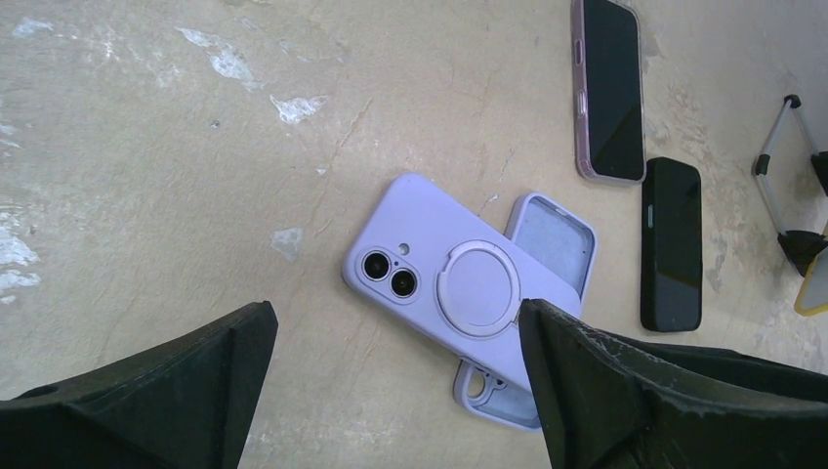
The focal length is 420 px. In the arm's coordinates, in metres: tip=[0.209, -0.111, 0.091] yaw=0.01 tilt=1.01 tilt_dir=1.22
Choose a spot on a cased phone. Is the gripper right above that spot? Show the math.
Cased phone: pixel (433, 264)
Going straight down, the gripper lands at: (326, 297)
Offset right in the image ≈ 0.055 m
Offset up in the image ≈ 0.018 m
Image right, in the arm's axes = (cos(yaw), sin(yaw)) = (cos(0.01), sin(0.01)) = (1.000, 0.010)
Image up, in the arm's axes = (-sin(yaw), cos(yaw)) = (-0.010, 1.000)
Move = offset right × image right + offset up × image up = 0.055 × (1.000, 0.010) + 0.018 × (-0.010, 1.000) = (0.055, 0.019) m
Goal = tip + move = (0.209, -0.111) + (0.055, 0.019) = (0.264, -0.092) m
Distance to move = √(0.055² + 0.019²) = 0.058 m
Lined up (within 0.02 m)? 0.058 ≥ 0.02, so no
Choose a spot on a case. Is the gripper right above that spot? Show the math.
Case: pixel (547, 232)
Going straight down, the gripper lands at: (326, 297)
Offset right in the image ≈ 0.158 m
Offset up in the image ≈ 0.042 m
Image right, in the arm's axes = (cos(yaw), sin(yaw)) = (cos(0.01), sin(0.01)) = (1.000, 0.010)
Image up, in the arm's axes = (-sin(yaw), cos(yaw)) = (-0.010, 1.000)
Move = offset right × image right + offset up × image up = 0.158 × (1.000, 0.010) + 0.042 × (-0.010, 1.000) = (0.158, 0.044) m
Goal = tip + move = (0.209, -0.111) + (0.158, 0.044) = (0.367, -0.067) m
Distance to move = √(0.158² + 0.044²) = 0.164 m
Lined up (within 0.02 m)? 0.164 ≥ 0.02, so no
